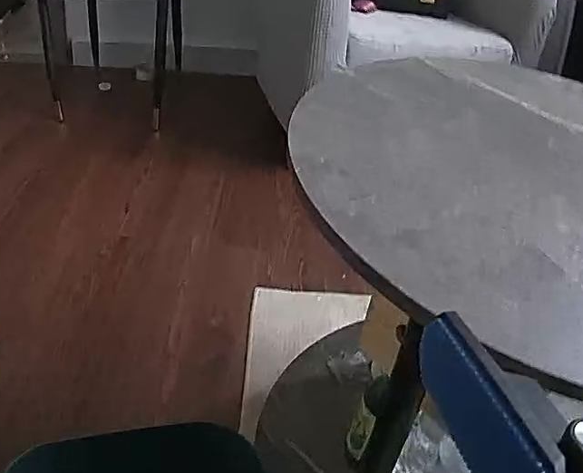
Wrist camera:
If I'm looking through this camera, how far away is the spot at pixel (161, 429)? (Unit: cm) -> 45.1
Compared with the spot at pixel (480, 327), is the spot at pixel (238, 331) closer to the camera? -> no
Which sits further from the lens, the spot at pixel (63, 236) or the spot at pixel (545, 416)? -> spot at pixel (63, 236)
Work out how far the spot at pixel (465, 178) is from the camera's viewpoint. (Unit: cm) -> 37.5
